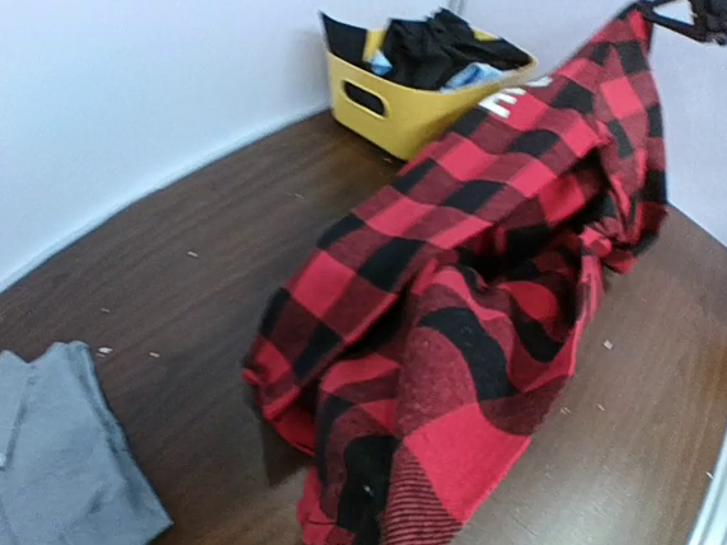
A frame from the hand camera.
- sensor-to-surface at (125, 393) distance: 13in
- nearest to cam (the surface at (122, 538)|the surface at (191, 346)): the surface at (122, 538)
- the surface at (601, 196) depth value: 13in
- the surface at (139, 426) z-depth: 12in
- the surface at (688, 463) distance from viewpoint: 12in
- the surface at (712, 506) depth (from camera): 11in
